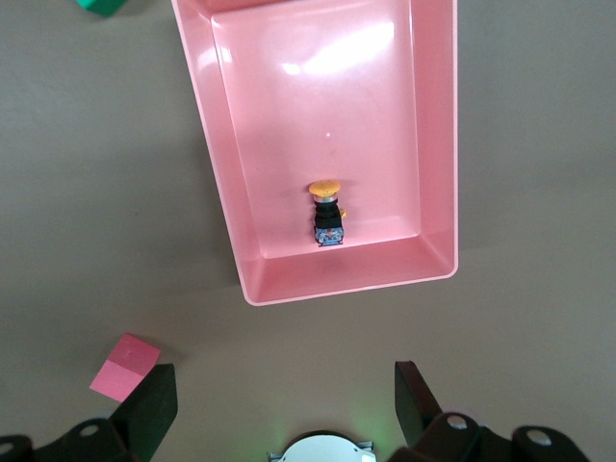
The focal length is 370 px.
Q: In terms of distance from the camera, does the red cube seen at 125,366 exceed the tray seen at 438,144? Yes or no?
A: Yes
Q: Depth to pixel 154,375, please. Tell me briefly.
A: About 5.4 inches from the camera.
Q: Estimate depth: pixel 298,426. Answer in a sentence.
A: Its depth is about 25.0 inches.
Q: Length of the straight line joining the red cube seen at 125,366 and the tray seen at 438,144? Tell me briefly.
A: About 19.4 inches, straight-line.
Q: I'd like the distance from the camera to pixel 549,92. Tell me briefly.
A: About 17.3 inches from the camera.
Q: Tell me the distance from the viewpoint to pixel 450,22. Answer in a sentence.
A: The depth is 13.0 inches.
